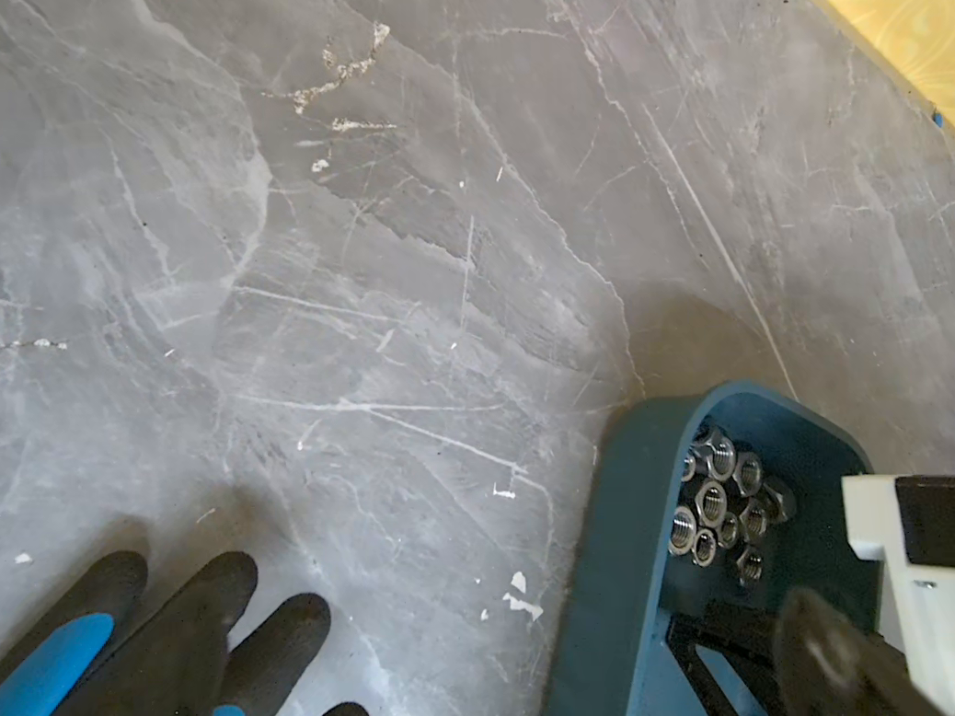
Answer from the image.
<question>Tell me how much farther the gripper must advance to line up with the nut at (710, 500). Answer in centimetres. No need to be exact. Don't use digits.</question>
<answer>nineteen centimetres</answer>
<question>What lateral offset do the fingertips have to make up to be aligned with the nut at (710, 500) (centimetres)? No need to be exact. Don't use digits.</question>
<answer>right by twelve centimetres</answer>
